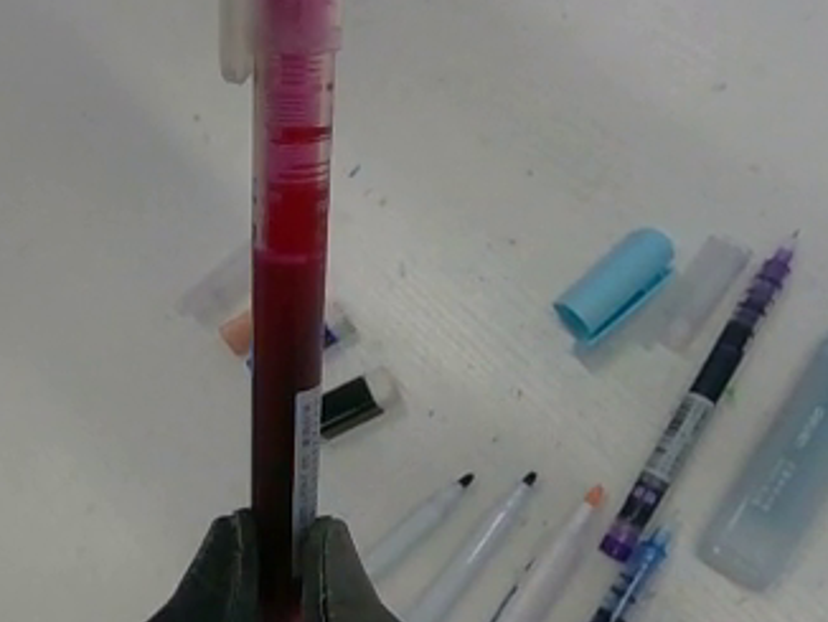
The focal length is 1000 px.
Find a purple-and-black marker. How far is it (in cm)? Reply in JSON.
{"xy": [694, 410], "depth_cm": 31.1}
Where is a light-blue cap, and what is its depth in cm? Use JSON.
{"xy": [621, 283], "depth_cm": 32.0}
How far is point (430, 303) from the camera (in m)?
0.360
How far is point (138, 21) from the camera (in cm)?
44.4
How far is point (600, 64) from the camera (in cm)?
36.7
